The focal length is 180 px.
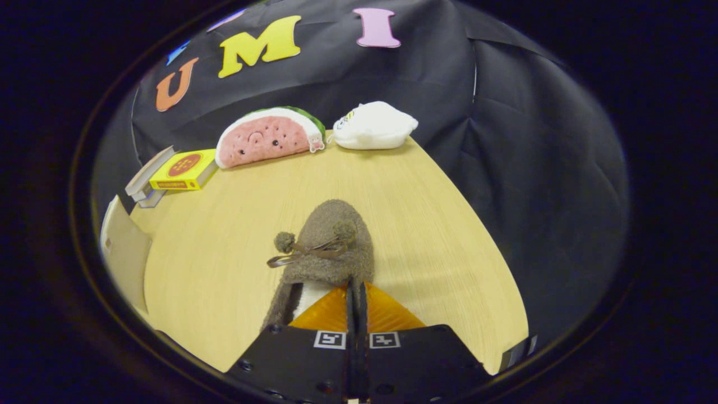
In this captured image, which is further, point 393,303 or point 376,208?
point 376,208

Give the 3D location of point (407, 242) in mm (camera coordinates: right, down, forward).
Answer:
(58, 57, 232)

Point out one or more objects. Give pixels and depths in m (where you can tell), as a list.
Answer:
- white plush (373, 126): 0.368 m
- wooden table (235, 224): 0.236 m
- fuzzy brown-grey shoe (331, 247)
- watermelon-slice plush (269, 137): 0.356 m
- yellow box (182, 169)
- pale panel (124, 252)

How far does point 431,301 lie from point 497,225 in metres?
0.602

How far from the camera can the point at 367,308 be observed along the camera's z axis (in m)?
0.099

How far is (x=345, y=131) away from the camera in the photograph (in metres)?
0.382

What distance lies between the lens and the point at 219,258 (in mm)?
181

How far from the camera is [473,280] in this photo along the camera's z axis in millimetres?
178

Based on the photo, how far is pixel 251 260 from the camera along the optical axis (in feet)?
0.629

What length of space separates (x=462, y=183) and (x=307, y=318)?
0.854m

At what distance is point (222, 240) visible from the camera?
0.680 ft

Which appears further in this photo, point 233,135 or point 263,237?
point 233,135

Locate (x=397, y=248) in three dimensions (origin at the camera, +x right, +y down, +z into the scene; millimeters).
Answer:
(43, 65, 223)

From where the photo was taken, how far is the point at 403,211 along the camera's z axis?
0.919 ft

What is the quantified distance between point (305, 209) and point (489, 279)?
11.78 inches

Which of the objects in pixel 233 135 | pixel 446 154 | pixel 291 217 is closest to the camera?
pixel 291 217

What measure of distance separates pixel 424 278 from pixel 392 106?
2.320 feet

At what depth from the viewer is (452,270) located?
0.636 ft
